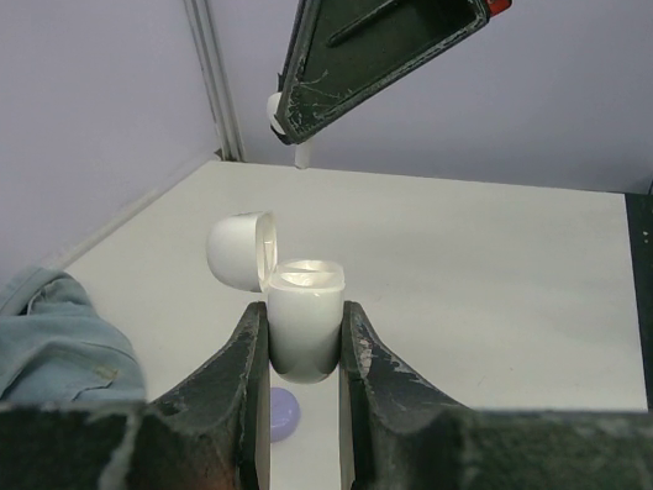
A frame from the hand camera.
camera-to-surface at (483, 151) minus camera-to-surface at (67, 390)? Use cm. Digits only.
38.6
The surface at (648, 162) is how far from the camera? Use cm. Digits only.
70.3
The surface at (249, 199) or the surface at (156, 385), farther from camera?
surface at (249, 199)
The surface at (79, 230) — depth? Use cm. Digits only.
69.4
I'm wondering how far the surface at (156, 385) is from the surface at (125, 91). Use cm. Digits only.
48.2
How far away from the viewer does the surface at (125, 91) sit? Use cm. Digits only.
73.5
